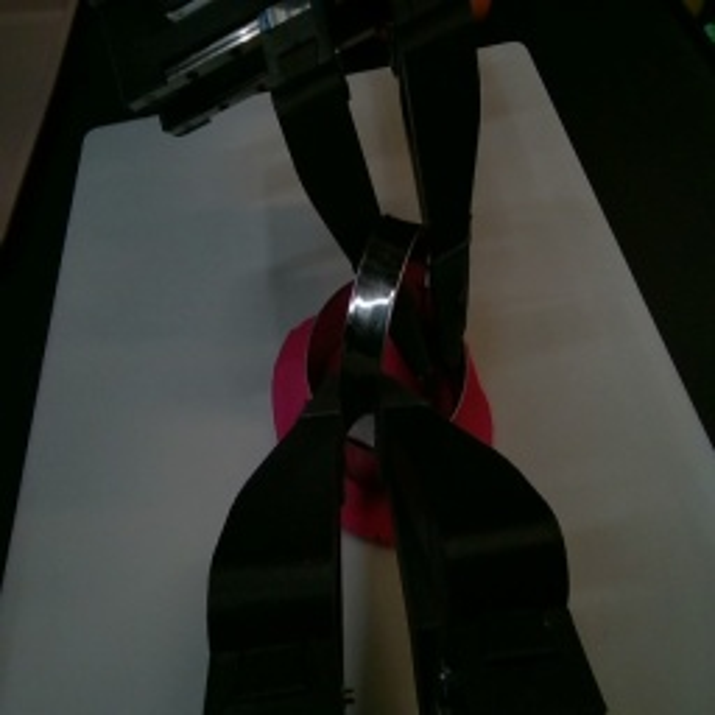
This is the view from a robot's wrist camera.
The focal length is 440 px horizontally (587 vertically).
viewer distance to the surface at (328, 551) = 0.074 metres
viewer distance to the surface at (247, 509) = 0.086 metres
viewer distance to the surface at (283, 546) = 0.076 metres
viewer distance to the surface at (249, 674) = 0.067 metres
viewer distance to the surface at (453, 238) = 0.151 metres
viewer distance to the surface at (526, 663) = 0.067 metres
